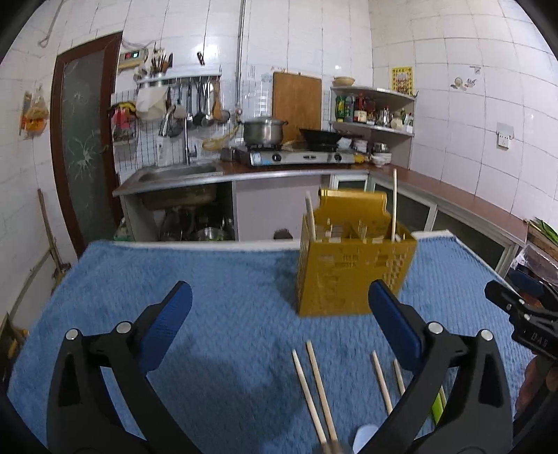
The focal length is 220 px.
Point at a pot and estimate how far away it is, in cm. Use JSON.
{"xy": [263, 131], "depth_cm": 115.9}
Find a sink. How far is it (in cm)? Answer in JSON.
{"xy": [174, 173], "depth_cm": 108.8}
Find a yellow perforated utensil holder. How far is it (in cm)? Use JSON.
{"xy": [352, 265], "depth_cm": 24.9}
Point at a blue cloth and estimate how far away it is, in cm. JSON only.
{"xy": [134, 276], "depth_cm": 32.8}
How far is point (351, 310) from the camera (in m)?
0.285
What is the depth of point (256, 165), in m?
1.109
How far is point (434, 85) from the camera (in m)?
1.096
